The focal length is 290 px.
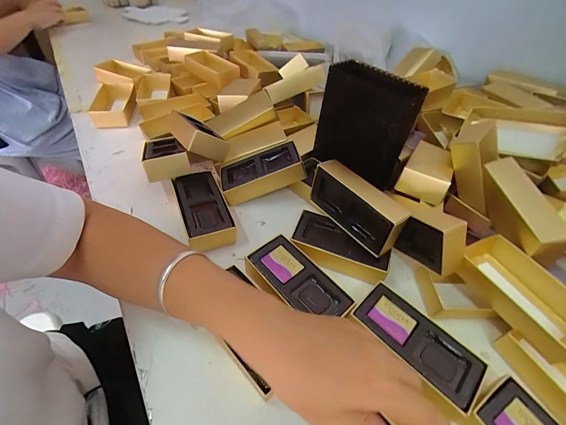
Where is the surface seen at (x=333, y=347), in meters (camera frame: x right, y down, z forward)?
(0.034, 0.091, 0.195)

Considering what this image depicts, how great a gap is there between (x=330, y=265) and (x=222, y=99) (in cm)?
34.7

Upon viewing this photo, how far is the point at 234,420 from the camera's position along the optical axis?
0.240 m

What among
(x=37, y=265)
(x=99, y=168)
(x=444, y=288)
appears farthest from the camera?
(x=99, y=168)

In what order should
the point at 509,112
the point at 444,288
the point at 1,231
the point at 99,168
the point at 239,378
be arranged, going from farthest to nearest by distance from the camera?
the point at 99,168, the point at 509,112, the point at 444,288, the point at 239,378, the point at 1,231

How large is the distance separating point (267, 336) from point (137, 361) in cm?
14.6

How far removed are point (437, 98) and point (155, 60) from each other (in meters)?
0.616

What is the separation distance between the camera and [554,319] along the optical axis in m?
0.283

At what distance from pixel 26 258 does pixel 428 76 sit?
62.4 cm

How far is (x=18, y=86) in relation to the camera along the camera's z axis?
2.885 ft

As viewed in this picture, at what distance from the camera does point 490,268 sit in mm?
322

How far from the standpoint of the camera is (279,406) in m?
0.249

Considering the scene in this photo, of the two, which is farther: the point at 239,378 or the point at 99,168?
the point at 99,168

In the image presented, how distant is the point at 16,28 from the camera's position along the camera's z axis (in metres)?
0.849

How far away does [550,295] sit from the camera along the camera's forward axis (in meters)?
0.287

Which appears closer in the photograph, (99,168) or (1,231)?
(1,231)

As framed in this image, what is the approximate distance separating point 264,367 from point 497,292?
0.795 feet

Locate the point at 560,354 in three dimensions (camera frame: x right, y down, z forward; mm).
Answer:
(235, 120, 245)

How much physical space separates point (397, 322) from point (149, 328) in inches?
9.50

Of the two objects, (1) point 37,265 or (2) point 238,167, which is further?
(2) point 238,167

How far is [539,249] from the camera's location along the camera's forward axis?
0.934 feet

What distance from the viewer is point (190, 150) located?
385 millimetres

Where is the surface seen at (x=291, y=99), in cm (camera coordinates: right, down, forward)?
(1.6, -22.5, 57.4)
